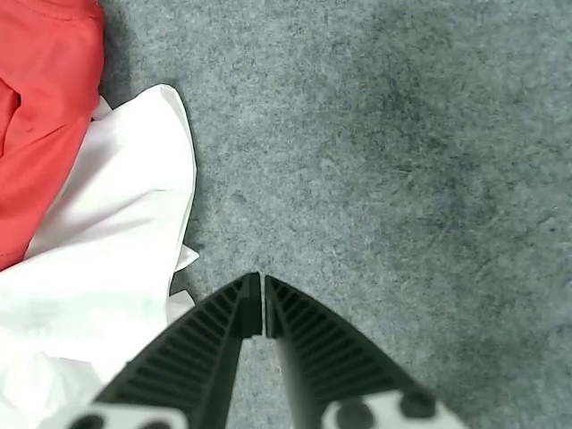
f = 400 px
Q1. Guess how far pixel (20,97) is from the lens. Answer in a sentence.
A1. From the lens, pixel (20,97) is about 9.7in away.

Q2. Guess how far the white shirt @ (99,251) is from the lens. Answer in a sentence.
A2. The white shirt @ (99,251) is at a depth of 9.2in.

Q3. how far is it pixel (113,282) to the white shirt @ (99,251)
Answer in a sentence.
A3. A straight line from pixel (113,282) to the white shirt @ (99,251) would be 0.8in long.

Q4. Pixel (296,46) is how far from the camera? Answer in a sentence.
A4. Pixel (296,46) appears at a camera distance of 10.3in.

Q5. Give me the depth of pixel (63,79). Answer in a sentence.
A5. Looking through the camera, pixel (63,79) is about 9.0in away.

